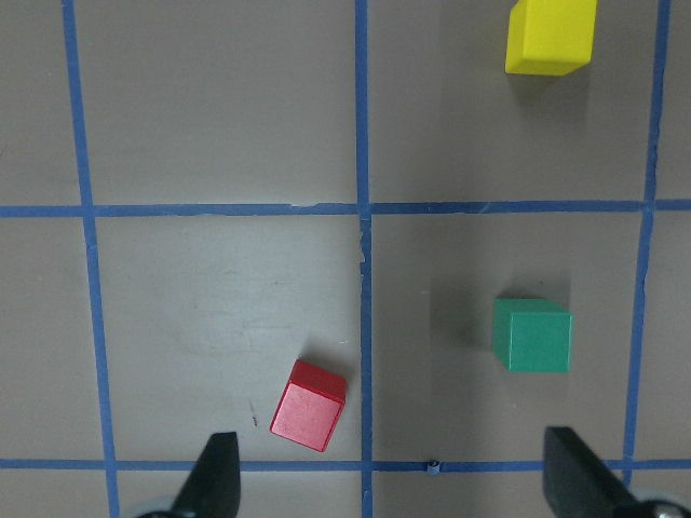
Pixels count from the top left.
### In the photo, does the red block at pixel (313, 399) appear to the left of the hand? Write 1 for yes and 0 for no.
1

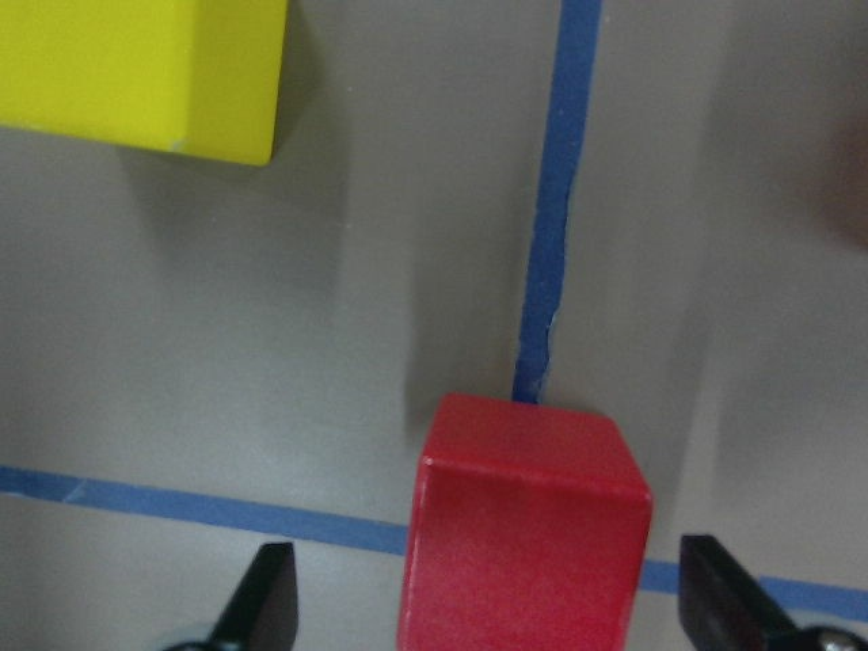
### In the photo, does the yellow cube at pixel (167, 75) appear to the left of the hand? Write 1 for yes and 0 for no.
1

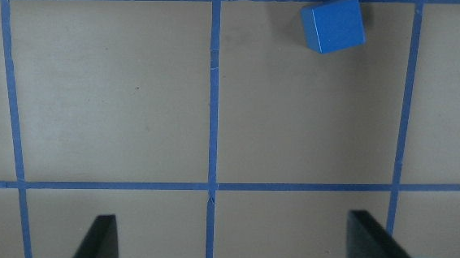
### In the photo, does the blue block at pixel (332, 23) appear to the left of the hand? Write 1 for yes and 0 for no.
0

